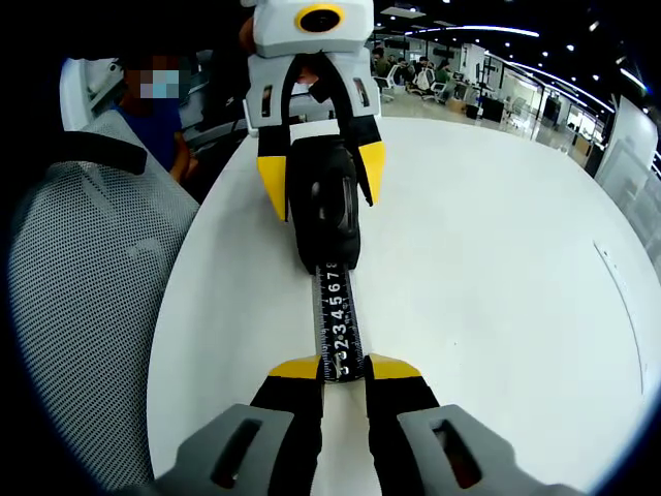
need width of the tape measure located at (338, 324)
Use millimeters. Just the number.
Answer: 25
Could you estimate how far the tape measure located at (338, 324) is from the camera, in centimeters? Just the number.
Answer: 13.1
